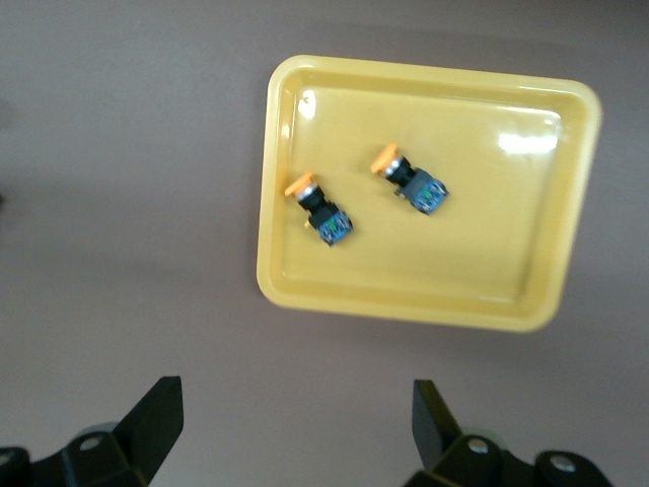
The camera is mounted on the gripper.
The distance between the camera and the spot at pixel (x=276, y=91) comes out to 398 millimetres.
Of the spot at pixel (x=522, y=97) and the spot at pixel (x=42, y=426), the camera is closer to the spot at pixel (x=522, y=97).
The range from the camera to the spot at pixel (x=332, y=240) is 429 millimetres.
